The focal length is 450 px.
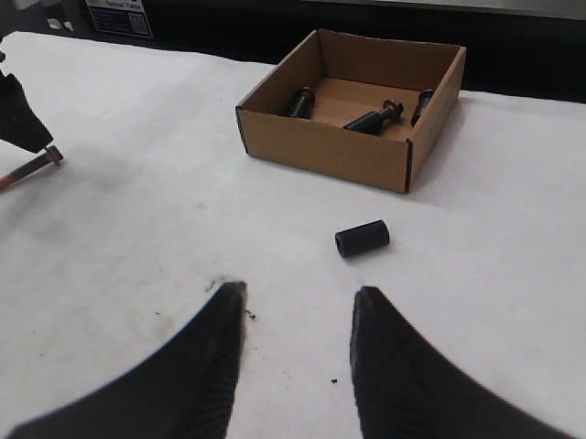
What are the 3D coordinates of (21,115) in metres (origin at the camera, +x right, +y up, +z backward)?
(-0.212, 0.064, -0.348)

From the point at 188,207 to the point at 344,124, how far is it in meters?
0.16

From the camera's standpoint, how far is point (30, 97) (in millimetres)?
544

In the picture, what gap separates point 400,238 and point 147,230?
19.0cm

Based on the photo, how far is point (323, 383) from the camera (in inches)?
9.45

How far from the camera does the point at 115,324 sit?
285 mm

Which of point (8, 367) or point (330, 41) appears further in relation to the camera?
point (330, 41)

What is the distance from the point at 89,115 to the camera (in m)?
0.49

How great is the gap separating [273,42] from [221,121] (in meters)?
0.17

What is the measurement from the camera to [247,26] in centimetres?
56.8

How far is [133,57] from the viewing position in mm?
592

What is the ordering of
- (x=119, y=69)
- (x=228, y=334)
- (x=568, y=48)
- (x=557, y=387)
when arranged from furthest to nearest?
1. (x=119, y=69)
2. (x=568, y=48)
3. (x=557, y=387)
4. (x=228, y=334)

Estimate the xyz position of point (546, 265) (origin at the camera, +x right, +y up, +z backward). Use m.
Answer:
(0.154, -0.042, -0.277)

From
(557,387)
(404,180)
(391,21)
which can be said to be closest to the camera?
(557,387)

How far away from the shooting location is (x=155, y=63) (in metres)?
0.57

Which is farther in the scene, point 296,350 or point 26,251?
point 26,251

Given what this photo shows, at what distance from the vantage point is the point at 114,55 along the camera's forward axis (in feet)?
1.99

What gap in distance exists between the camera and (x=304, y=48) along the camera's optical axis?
439 millimetres

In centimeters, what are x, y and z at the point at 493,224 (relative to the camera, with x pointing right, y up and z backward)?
(13.5, -1.8, -30.6)

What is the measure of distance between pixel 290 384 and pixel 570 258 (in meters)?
0.19

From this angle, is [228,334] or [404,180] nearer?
[228,334]

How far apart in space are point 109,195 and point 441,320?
11.13 inches

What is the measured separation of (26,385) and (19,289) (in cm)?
8.1
